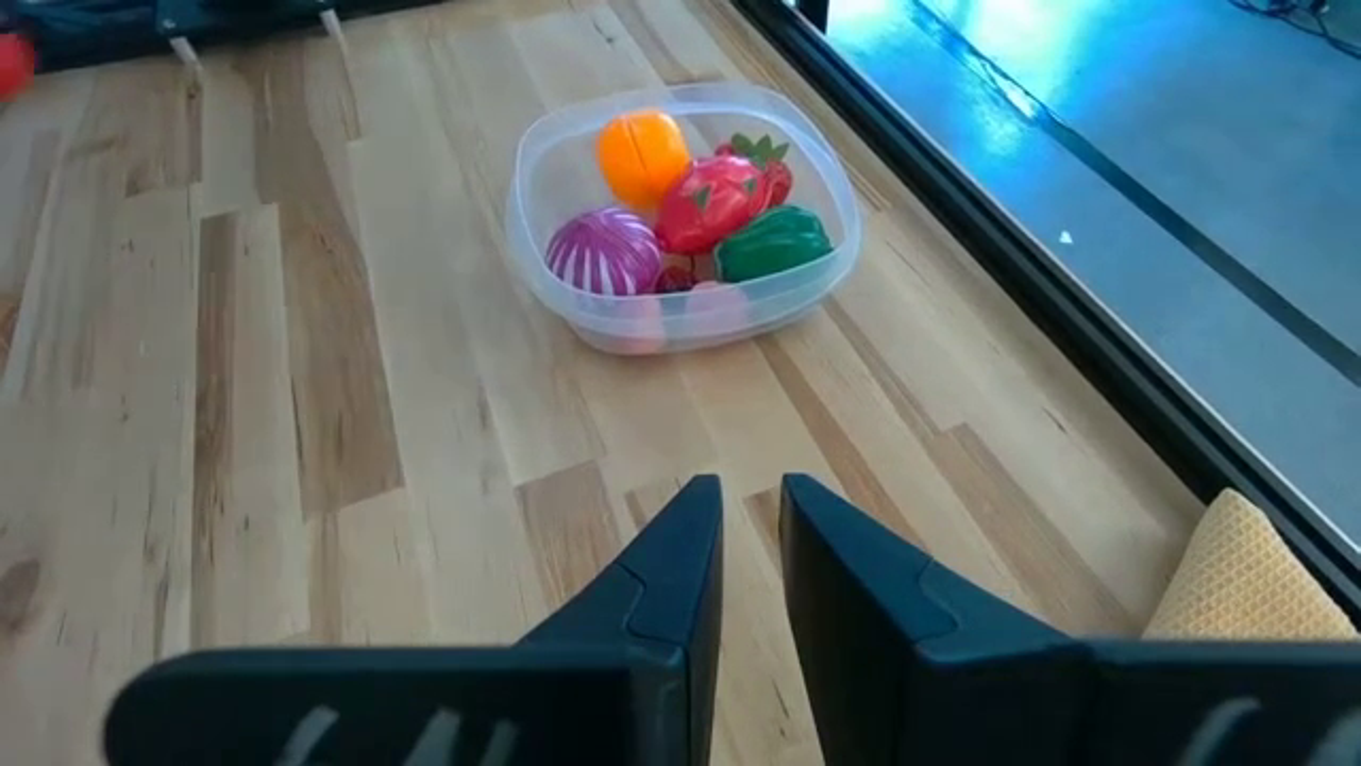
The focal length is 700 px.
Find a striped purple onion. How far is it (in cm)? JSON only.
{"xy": [602, 245], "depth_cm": 34.2}
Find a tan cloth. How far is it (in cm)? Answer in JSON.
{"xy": [1245, 594], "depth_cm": 24.8}
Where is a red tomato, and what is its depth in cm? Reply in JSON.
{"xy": [715, 198], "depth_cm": 35.0}
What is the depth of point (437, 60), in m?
0.52
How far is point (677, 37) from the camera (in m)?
0.54
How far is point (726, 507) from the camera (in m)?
0.30
